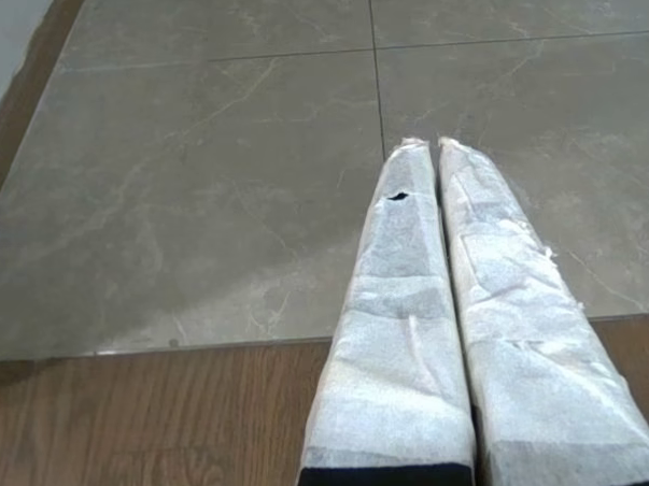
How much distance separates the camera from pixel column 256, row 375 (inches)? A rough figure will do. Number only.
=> 34
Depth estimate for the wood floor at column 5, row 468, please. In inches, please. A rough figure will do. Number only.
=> 32
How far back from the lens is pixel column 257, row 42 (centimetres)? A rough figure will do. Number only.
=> 132
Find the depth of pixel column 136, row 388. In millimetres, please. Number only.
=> 867
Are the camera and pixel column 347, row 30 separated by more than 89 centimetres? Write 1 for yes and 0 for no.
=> 1
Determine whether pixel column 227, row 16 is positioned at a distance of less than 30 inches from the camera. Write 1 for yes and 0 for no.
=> 0
